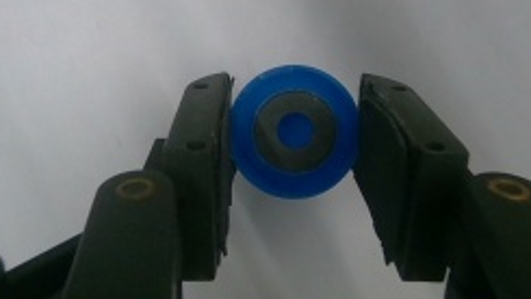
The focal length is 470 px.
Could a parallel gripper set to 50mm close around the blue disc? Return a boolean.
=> True
